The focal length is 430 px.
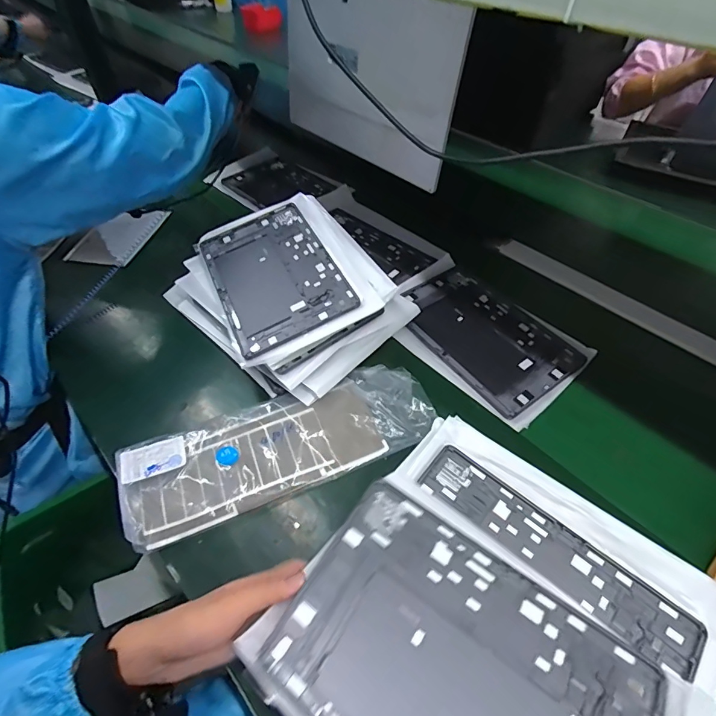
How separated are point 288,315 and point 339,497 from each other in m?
0.239

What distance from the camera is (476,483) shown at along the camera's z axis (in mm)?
456

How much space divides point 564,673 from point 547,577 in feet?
0.271

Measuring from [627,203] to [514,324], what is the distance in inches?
26.80

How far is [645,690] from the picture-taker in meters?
0.331

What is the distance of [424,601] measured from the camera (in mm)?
350

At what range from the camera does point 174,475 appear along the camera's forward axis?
0.492 m

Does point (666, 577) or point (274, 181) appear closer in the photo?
point (666, 577)

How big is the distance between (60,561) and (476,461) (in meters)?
0.883

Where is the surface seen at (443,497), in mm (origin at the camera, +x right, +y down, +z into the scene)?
(86, 141, 450)

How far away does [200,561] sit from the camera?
0.472 m

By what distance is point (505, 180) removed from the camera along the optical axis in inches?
44.98

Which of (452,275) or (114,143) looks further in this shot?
(452,275)

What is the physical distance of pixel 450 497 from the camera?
17.69 inches

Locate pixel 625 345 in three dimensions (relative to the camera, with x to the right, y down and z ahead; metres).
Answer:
(0.436, -0.021, 0.716)

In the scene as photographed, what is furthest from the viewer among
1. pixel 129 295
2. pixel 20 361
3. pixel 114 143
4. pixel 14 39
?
pixel 14 39

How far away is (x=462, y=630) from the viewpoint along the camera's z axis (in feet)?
1.120

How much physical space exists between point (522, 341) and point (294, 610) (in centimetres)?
47.8

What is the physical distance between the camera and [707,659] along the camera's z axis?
1.205 feet

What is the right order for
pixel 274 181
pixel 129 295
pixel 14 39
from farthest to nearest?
pixel 14 39
pixel 274 181
pixel 129 295

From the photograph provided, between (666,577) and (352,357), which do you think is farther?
(352,357)

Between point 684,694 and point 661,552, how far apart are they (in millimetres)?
114

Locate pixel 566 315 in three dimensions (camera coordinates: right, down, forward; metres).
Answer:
(0.362, -0.076, 0.757)
